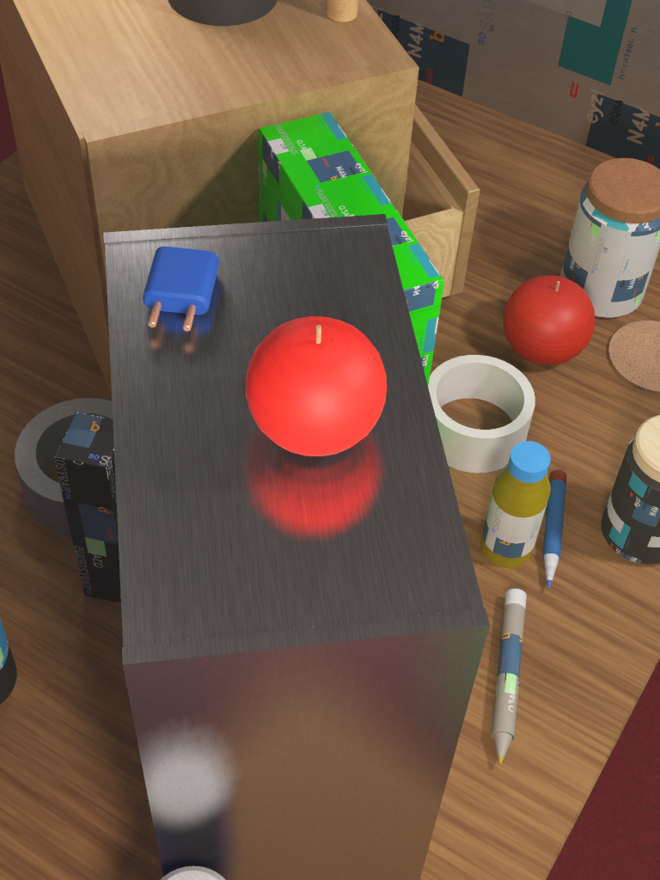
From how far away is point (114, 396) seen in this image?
0.647 m

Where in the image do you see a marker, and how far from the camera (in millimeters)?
[509,671], 936 millimeters

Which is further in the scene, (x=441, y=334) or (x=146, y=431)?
(x=441, y=334)

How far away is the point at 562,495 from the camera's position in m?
1.045

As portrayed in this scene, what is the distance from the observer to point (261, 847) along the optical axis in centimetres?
74.7

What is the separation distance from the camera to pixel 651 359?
1159mm

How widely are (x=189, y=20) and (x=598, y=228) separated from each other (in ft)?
1.333

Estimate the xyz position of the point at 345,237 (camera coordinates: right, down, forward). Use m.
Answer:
(0.009, -0.119, 0.730)

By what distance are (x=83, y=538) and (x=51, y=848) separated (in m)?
0.218

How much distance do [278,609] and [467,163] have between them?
2.847 feet

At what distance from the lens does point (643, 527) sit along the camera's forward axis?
979 mm

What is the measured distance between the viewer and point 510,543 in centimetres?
98.6

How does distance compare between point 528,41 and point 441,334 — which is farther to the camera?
point 528,41

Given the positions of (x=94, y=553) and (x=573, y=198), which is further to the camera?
(x=573, y=198)

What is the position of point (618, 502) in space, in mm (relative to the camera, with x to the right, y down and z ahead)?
(230, 50, 988)

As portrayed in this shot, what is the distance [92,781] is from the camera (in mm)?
887

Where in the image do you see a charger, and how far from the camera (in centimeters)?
(180, 283), 68.0 centimeters

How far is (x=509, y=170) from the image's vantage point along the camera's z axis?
133.0 centimetres

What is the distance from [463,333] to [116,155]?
419mm
